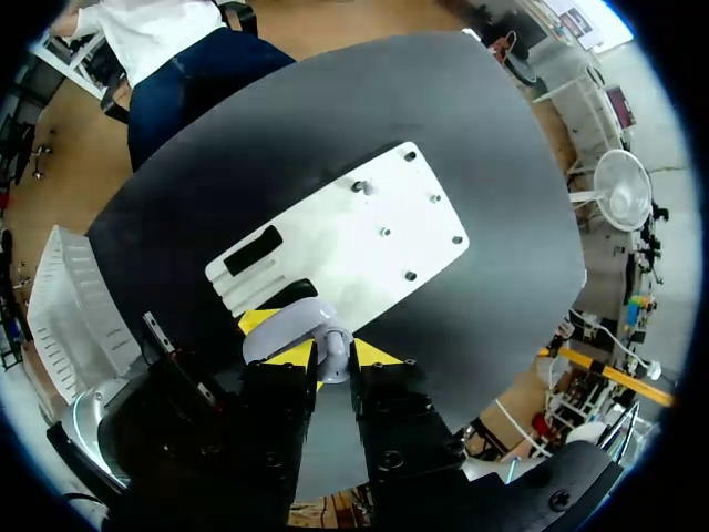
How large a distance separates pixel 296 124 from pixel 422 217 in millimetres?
192

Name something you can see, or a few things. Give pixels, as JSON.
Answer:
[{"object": "earbud", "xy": [334, 353]}]

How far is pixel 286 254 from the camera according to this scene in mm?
251

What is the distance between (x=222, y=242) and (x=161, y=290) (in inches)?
4.50

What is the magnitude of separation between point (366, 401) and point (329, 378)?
47 millimetres

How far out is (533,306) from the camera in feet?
1.066

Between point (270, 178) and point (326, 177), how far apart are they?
0.064 meters

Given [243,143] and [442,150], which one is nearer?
[243,143]

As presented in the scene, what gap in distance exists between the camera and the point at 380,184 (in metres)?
0.261

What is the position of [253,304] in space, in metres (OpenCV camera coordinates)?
(-0.100, 0.052, 0.249)

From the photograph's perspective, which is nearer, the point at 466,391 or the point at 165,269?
the point at 165,269

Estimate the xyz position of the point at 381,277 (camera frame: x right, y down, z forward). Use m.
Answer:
(0.046, 0.022, 0.268)

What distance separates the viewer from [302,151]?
253 millimetres

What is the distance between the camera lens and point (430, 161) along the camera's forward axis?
0.275m

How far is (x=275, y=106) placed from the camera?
0.800ft

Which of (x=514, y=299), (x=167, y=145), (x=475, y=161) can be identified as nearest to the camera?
(x=167, y=145)

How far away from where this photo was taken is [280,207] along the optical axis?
25.4 centimetres

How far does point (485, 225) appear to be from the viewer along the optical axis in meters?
0.293
